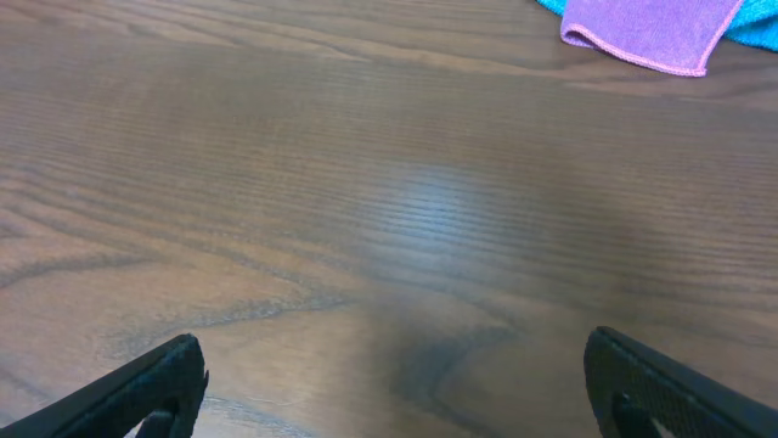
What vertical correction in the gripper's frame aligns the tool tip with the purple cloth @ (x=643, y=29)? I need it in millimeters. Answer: Up 77 mm
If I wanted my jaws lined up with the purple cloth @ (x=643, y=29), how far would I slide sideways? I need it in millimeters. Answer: Right 179 mm
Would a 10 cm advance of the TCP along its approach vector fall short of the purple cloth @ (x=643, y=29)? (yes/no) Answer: Yes
